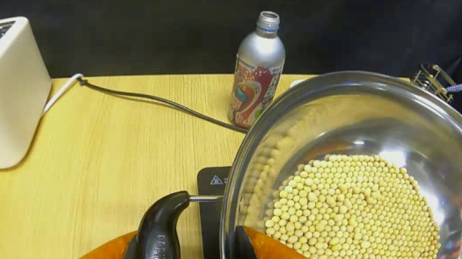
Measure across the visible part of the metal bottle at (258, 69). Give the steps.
Actual span ≈ 5.7 cm
Opposite edges: (235, 65), (280, 74)
Span in pixels = √((280 - 235)² + (74 - 65)²) = 46 px
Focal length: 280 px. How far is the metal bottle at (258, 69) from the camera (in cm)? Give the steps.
Distance = focal length × actual span / span in pixels = 280 × 5.7 / 46 = 34.7 cm
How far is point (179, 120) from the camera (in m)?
0.415
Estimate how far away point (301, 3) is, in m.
0.508
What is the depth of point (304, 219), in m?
0.190
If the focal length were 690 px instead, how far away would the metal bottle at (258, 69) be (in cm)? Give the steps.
Distance = focal length × actual span / span in pixels = 690 × 5.7 / 46 = 85.5 cm
